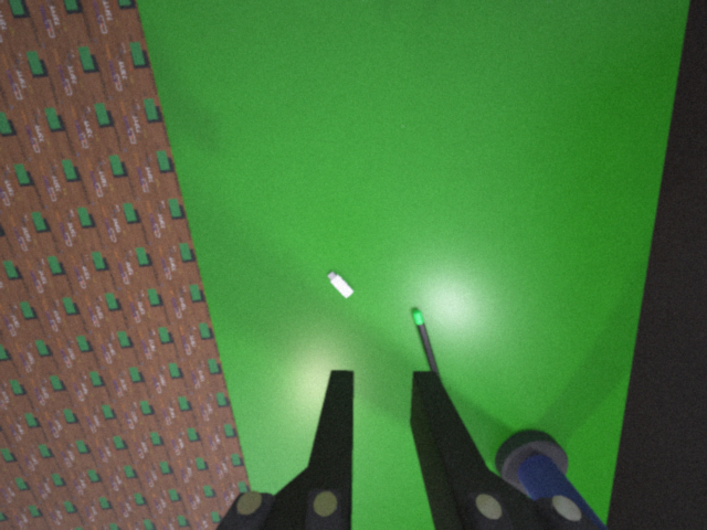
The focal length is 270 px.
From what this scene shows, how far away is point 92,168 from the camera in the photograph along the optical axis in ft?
3.477

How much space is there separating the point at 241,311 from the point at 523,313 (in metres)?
0.333

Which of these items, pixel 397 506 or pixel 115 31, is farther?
pixel 115 31

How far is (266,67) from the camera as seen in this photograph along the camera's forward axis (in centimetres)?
26.0

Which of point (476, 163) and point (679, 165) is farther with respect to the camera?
point (679, 165)

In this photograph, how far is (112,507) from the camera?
1.439 metres

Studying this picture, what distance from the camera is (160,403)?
4.292 feet

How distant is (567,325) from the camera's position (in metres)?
0.335

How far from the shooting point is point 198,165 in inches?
10.92

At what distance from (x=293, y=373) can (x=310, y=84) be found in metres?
0.317

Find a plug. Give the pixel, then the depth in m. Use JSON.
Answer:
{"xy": [340, 284], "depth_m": 0.306}

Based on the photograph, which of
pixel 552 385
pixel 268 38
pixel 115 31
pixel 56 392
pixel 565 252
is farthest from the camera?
pixel 56 392

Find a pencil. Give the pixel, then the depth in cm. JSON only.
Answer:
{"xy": [425, 341], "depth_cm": 32.3}

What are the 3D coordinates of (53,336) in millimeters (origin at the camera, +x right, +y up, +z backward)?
(-1323, -314, -1210)

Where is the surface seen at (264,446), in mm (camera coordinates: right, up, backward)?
(-116, -238, -359)

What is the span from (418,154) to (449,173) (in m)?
0.039

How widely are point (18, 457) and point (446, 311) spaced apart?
221.9 cm

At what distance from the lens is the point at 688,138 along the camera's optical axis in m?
0.389

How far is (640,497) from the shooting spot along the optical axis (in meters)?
0.514
